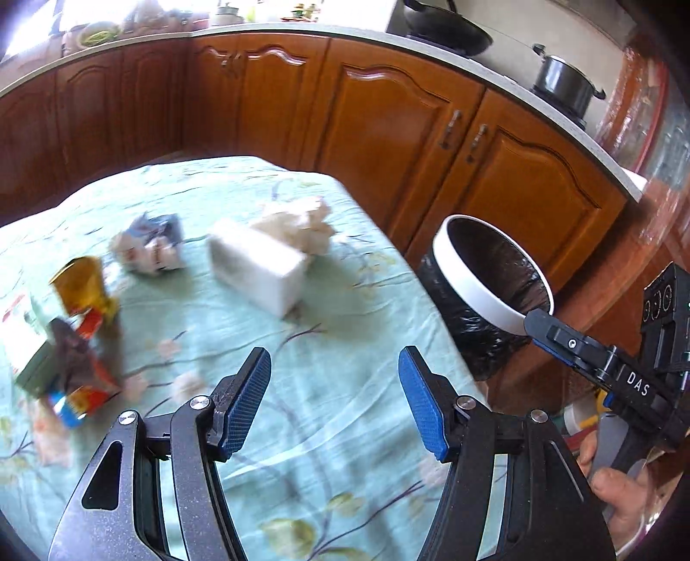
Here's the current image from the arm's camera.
> Which has the larger distance to the camera, the white-rimmed bin seen at [482, 294] or the white box seen at [258, 269]?
The white-rimmed bin.
> Where along the depth axis is the crumpled tissue wad seen at [301, 225], counting from the camera?
19.5 cm.
> Quick one: point [170, 299] or point [550, 329], which is farther out from the camera?
Point [170, 299].
> What's the straight distance from the pale green tablecloth seen at [301, 388] over to the crumpled tissue wad seen at [301, 225]?
11.8 cm.
> Is the pale green tablecloth seen at [301, 388] more remote from the camera than point [268, 96]? Write 1 for yes and 0 for no.
0
